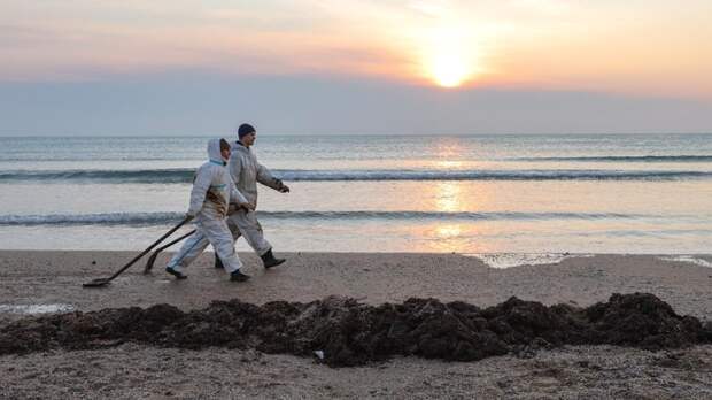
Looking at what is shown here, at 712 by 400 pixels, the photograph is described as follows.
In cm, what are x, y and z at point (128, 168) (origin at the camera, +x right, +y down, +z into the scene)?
(-1239, -172, 3631)

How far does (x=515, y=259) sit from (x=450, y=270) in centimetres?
134

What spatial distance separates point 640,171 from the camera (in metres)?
31.2

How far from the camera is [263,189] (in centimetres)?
2311

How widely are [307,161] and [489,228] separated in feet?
104

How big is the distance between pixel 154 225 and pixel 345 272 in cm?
677

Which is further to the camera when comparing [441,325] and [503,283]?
[503,283]

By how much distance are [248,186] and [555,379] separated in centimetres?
515

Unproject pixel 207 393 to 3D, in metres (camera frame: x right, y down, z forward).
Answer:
(-0.95, 1.23, 4.25)

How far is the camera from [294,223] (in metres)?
14.5

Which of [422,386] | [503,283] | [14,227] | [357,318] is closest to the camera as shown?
[422,386]

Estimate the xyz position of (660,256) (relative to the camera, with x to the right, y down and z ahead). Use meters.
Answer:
(4.40, 0.82, 9.65)

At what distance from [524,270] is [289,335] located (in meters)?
4.20

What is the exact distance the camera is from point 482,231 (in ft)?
42.9

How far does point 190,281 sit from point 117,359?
320 cm

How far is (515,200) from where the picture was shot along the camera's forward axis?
62.5 feet

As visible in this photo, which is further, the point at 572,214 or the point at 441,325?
the point at 572,214

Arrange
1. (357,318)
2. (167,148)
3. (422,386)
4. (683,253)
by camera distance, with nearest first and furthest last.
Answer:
(422,386) < (357,318) < (683,253) < (167,148)

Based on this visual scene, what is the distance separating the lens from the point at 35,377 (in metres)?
4.51

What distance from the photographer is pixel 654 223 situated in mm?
14016

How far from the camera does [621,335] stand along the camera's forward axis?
5285 millimetres

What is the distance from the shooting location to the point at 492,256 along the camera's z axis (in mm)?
9742

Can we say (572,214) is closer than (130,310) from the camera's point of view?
No
